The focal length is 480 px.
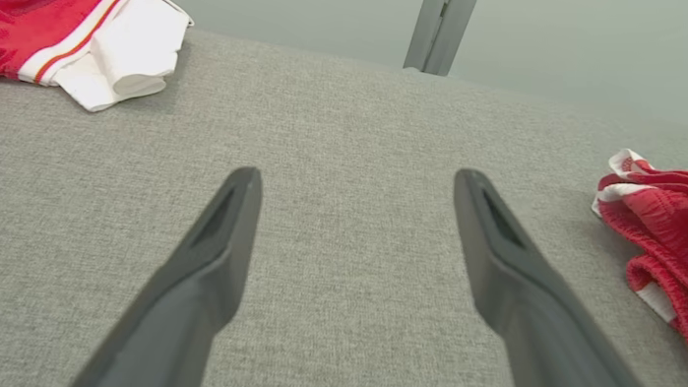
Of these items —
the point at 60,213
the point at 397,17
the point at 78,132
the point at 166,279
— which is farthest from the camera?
the point at 397,17

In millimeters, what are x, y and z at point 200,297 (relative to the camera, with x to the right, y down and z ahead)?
(-23, 16, 77)

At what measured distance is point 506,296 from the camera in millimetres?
79

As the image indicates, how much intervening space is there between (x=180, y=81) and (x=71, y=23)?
83 millimetres

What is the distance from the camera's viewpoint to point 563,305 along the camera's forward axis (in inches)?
2.85

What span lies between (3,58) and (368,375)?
0.272 metres

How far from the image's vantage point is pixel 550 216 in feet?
0.948

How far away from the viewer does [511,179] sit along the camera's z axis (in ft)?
1.016

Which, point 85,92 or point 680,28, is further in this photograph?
point 680,28

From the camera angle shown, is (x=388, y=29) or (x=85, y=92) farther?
(x=388, y=29)

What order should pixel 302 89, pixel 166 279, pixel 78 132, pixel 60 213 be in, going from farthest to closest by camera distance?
pixel 302 89
pixel 78 132
pixel 60 213
pixel 166 279

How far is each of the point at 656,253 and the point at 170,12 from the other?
336mm

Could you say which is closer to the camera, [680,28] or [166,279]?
[166,279]

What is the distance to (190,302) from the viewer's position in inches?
2.93

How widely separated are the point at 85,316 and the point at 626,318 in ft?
0.809

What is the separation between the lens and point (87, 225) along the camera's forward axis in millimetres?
215

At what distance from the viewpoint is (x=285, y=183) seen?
10.29 inches

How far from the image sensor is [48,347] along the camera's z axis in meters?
0.175

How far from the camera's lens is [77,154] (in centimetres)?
24.6

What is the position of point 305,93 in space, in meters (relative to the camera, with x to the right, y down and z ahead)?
(-0.027, -0.073, 0.342)

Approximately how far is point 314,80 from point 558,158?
190mm

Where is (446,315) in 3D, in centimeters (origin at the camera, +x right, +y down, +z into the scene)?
(4.6, 5.5, 22.0)
